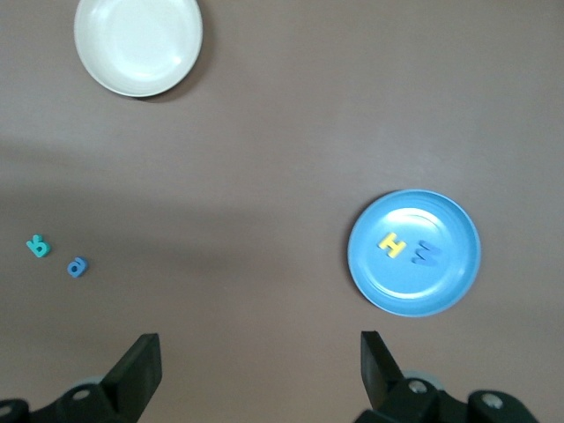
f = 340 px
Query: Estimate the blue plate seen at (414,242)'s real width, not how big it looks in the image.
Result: 19.8 cm.
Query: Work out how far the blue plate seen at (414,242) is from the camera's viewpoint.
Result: 53.6 cm.
